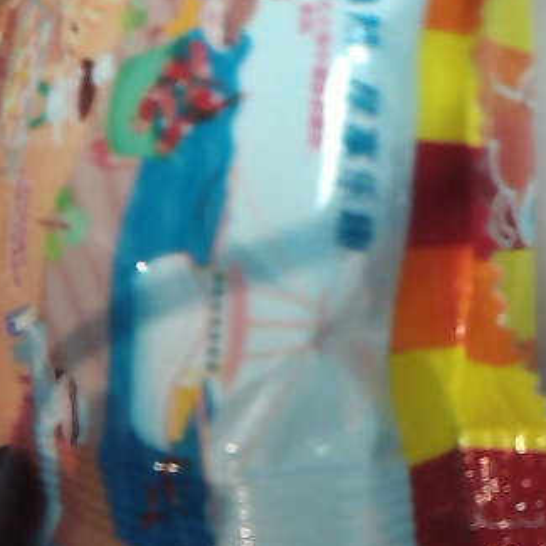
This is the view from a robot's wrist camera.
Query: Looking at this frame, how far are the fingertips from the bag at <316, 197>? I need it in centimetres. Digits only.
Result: 4.4
